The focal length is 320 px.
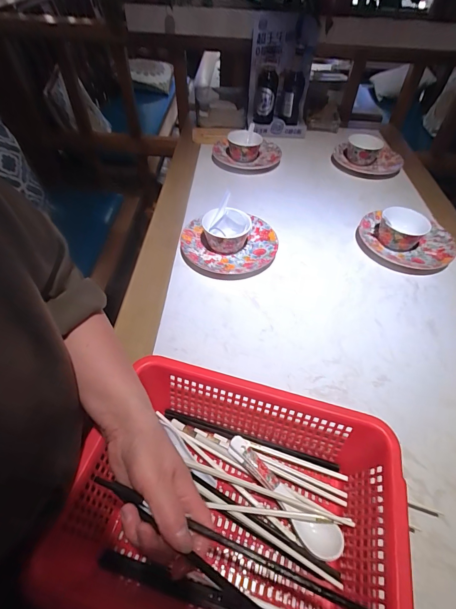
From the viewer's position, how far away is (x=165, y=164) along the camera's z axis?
2581 millimetres

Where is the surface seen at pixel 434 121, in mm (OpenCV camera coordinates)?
(1162, -1033, 1818)

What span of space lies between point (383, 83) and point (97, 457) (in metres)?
2.883

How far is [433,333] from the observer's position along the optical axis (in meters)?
0.603

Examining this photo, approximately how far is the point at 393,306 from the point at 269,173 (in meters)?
0.559

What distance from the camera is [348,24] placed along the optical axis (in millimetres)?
1094

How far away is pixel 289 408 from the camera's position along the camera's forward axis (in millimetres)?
397

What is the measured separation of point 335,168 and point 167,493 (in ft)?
3.380

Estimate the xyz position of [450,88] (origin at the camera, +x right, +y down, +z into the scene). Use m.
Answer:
(1.143, -1.107, 1.655)

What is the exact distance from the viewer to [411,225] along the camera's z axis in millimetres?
693

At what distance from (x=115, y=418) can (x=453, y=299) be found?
0.668 meters

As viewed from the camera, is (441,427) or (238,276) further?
(238,276)

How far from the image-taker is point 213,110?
1.176 metres

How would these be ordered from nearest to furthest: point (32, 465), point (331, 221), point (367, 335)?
1. point (32, 465)
2. point (367, 335)
3. point (331, 221)

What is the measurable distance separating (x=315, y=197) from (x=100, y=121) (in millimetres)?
1366

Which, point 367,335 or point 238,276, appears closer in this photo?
point 367,335

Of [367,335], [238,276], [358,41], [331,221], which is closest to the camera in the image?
[367,335]

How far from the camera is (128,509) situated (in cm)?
27.5

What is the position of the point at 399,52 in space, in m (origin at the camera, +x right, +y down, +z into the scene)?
(0.619, -0.909, 1.166)

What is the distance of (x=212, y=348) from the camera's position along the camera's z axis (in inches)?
22.18

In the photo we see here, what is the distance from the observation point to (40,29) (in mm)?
1376

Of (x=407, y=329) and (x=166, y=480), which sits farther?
(x=407, y=329)

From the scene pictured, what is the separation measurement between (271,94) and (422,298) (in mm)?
852
